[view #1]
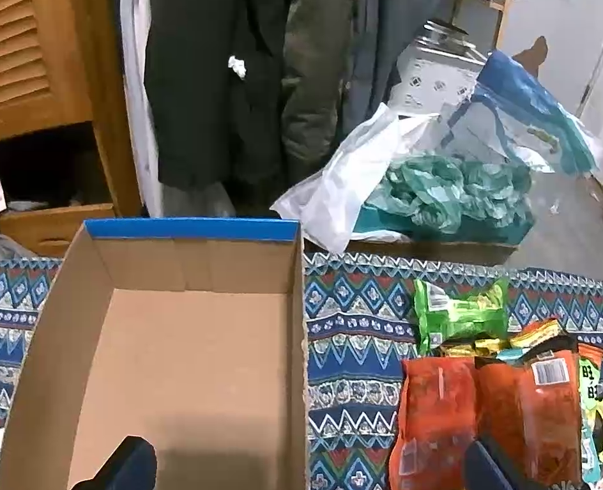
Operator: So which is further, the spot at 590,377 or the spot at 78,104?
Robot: The spot at 78,104
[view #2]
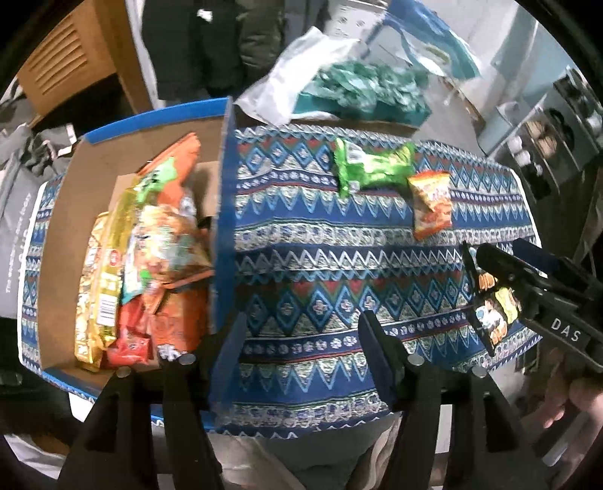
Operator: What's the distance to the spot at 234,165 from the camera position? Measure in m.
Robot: Approximately 0.253 metres
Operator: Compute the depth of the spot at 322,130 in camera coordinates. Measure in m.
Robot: Approximately 0.315 metres
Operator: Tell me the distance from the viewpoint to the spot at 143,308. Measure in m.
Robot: Approximately 0.207 metres
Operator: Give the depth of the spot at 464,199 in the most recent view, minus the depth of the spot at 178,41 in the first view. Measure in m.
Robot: -0.162 metres
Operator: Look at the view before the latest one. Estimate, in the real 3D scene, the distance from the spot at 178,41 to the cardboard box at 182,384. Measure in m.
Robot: Approximately 0.467 metres
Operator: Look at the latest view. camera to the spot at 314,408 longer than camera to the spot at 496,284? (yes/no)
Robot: No
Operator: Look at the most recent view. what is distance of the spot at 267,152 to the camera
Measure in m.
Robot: Approximately 0.296 metres
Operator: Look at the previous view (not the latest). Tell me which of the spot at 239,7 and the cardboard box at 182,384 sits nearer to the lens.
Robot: The cardboard box at 182,384
